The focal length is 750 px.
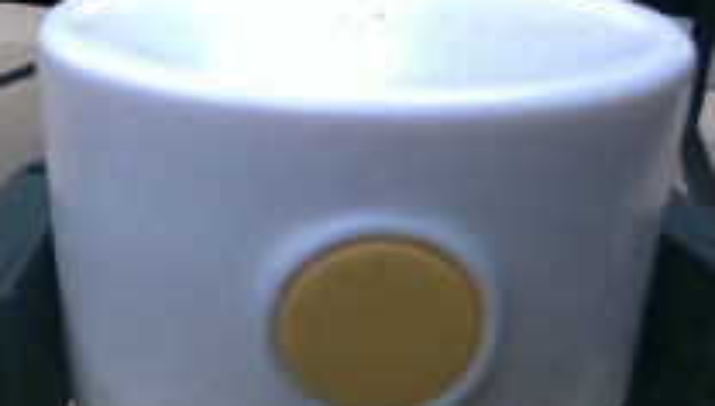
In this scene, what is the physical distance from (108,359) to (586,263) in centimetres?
4.4

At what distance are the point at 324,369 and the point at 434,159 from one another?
0.77 inches

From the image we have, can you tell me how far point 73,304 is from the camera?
7.3cm

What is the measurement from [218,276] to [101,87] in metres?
0.018

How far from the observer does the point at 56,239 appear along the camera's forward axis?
0.241ft

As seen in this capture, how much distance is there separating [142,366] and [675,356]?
0.179ft

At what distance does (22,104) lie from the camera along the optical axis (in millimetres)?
478

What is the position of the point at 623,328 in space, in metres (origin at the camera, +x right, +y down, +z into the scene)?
(0.025, 0.012, 0.077)

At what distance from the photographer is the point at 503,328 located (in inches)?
2.54

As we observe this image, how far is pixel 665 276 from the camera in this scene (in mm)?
85

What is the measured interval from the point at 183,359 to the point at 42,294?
22mm

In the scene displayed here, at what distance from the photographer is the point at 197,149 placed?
0.186 feet

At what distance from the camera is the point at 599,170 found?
0.209 feet

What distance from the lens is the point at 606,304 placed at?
7.2 centimetres

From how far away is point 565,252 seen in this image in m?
0.065

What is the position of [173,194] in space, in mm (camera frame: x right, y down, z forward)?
(-15, -1, 59)

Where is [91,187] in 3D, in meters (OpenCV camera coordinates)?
(-0.024, -0.001, 0.064)
